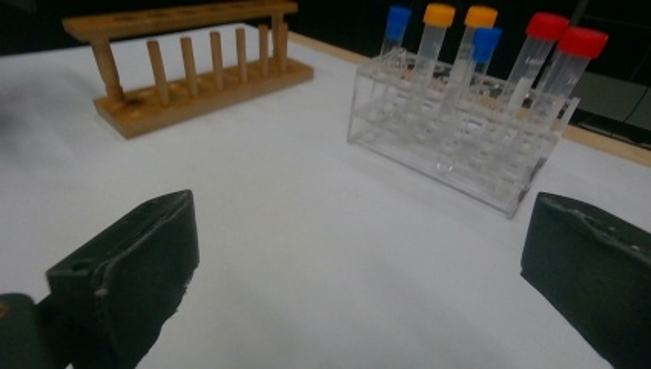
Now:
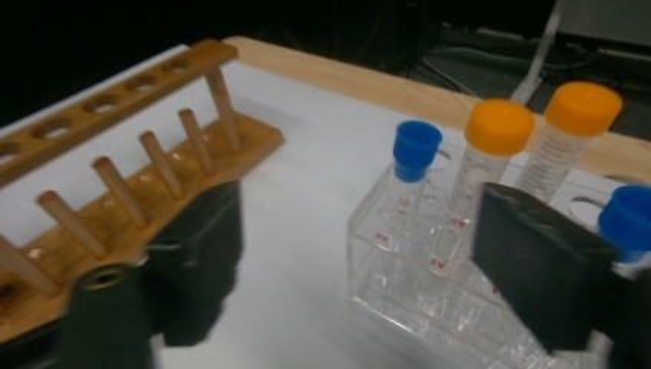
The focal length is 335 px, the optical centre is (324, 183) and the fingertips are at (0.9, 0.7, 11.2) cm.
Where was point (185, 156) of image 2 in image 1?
[253, 68]
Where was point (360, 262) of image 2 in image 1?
[362, 101]
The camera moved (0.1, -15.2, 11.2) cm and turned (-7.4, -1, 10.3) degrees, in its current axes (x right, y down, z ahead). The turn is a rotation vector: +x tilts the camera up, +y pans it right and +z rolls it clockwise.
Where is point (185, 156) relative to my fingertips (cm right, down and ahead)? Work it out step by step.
Match in image 1: (253, 68)
Lens distortion: small
Without the rotation = (253, 68) rotated by (7.4, 1, -10.3) degrees = (231, 33)
Parallax in y = 33 - 156 = -123 px
Pixels from centre = 33 - 183 = -150 px
Depth = (focal length * move down - pixels from centre * move ahead) / parallax = (335 * (-15.2) - (-150) * 11.2) / (-123) = (-5092 - (-1680)) / (-123) = -3412 / (-123) = 27.7 cm
Right of the camera = (x - centre x) * depth / focal length = (185 - 324) * 27.7 / 335 = -11.5 cm
Down from the camera = (y - centre y) * depth / focal length = (156 - 183) * 27.7 / 335 = -2.2 cm
Offset = (right, down, depth) - fingertips = (-11.5, -2.2, 27.7) - (0.9, 0.7, 11.2) = (-12.4, -2.9, 16.5) cm
Between the fingers? no
